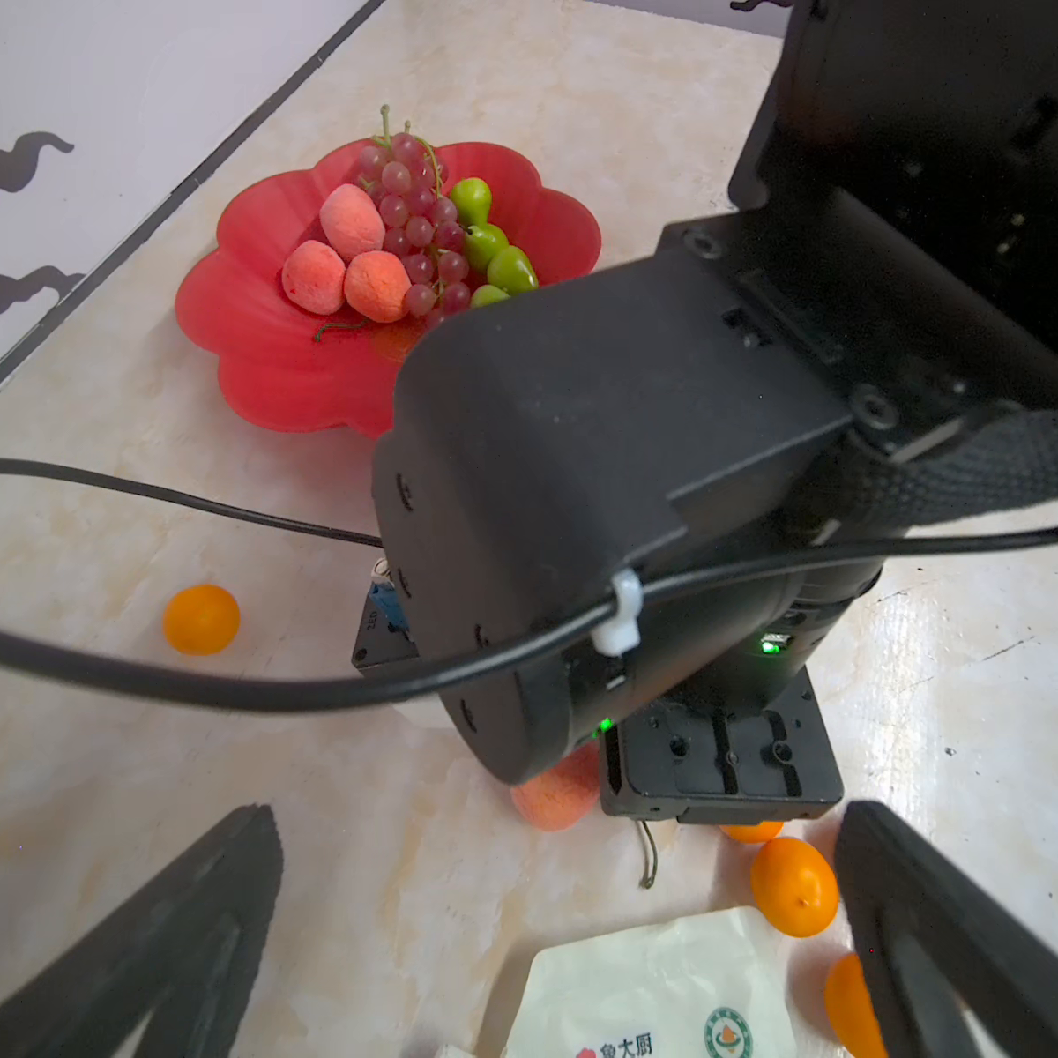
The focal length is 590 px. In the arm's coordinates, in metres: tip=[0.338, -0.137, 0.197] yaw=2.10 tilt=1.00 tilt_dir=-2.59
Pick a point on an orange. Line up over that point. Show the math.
Orange: pixel (793, 879)
Going straight down, the gripper lands at: (565, 862)
Error right in the image: about 0.090 m
Error up in the image: about -0.006 m
Image right, in the arm's axes = (cos(yaw), sin(yaw)) = (cos(2.10), sin(2.10)) = (-0.505, 0.863)
Image up, in the arm's axes = (-sin(yaw), cos(yaw)) = (-0.863, -0.505)
Move = error right * image right + error up * image up = 0.090 * (-0.505, 0.863) + (-0.006) * (-0.863, -0.505) = (-0.040, 0.081) m
Target = tip + move = (0.338, -0.137) + (-0.040, 0.081) = (0.298, -0.056) m
Length of the move = sqrt((-0.040)^2 + 0.081^2) = 0.090 m
Already lined up (within 0.02 m)? 0.090 >= 0.02, so no
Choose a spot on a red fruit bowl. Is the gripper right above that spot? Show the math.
Red fruit bowl: pixel (300, 383)
Going straight down, the gripper lands at: (565, 862)
Error right in the image: about -0.156 m
Error up in the image: about 0.240 m
Image right, in the arm's axes = (cos(yaw), sin(yaw)) = (cos(2.10), sin(2.10)) = (-0.505, 0.863)
Image up, in the arm's axes = (-sin(yaw), cos(yaw)) = (-0.863, -0.505)
Move = error right * image right + error up * image up = -0.156 * (-0.505, 0.863) + 0.240 * (-0.863, -0.505) = (-0.128, -0.256) m
Target = tip + move = (0.338, -0.137) + (-0.128, -0.256) = (0.210, -0.393) m
Length of the move = sqrt((-0.128)^2 + (-0.256)^2) = 0.286 m
Lined up (within 0.02 m)? 0.286 >= 0.02, so no
